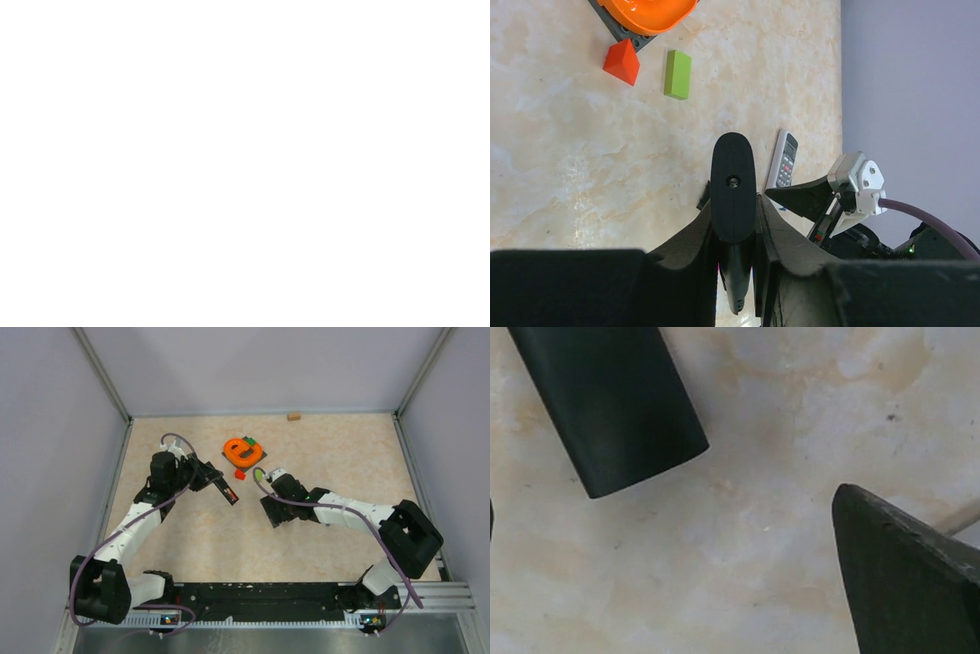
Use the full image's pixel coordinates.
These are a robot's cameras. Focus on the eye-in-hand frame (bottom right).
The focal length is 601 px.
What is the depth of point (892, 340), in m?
0.18
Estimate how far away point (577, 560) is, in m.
0.20
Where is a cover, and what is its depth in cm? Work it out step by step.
Location: (604, 393)
Opposite edges: (544, 405), (666, 348)
Size in pixels = √((666 - 544)² + (405 - 348)²) = 135 px
Real size ≈ 3.9 cm
Distance = focal length · real size / size in pixels = 601 · 3.9 / 135 = 17.4 cm
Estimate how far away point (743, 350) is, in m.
0.18
